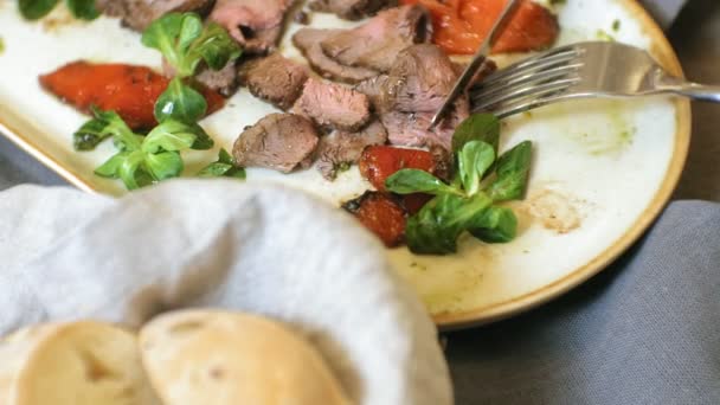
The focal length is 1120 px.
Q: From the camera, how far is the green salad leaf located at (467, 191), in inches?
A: About 16.2 inches.
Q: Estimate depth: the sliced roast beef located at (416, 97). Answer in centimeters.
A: About 43.8 centimeters.
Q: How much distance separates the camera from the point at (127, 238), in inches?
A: About 13.2 inches.
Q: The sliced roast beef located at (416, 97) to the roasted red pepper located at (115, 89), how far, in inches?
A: About 5.0 inches.
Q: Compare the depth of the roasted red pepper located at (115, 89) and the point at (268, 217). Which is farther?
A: The roasted red pepper located at (115, 89).
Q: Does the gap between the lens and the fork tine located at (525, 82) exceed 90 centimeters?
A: No.
